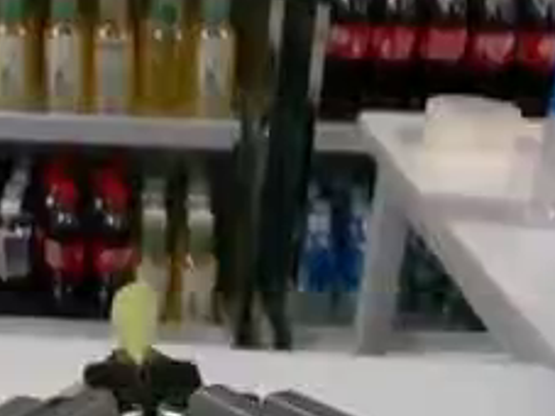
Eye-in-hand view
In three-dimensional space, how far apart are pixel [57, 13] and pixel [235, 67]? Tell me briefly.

Going straight from pixel [57, 13] to pixel [235, 67] covers 0.26 meters.

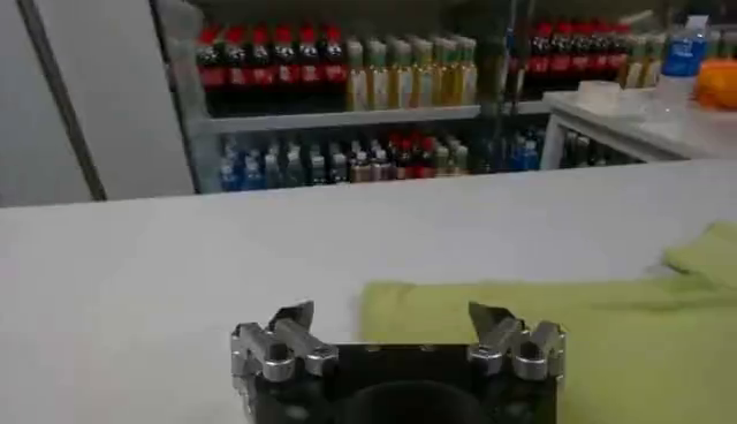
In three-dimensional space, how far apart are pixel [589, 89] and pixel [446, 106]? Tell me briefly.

Going straight from pixel [589, 89] to pixel [446, 106] covers 0.41 meters.

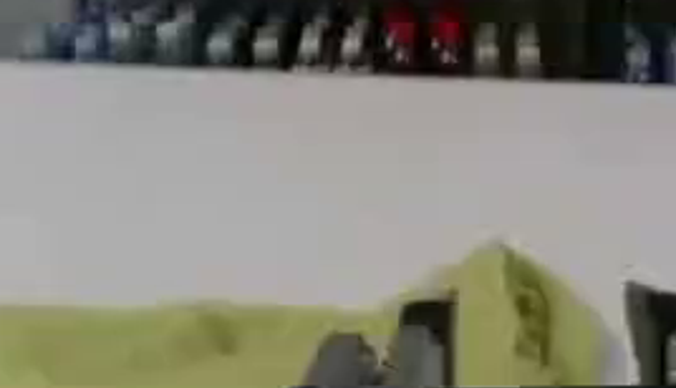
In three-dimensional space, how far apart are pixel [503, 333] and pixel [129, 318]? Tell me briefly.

Going straight from pixel [503, 333] to pixel [129, 318] covers 0.15 meters.

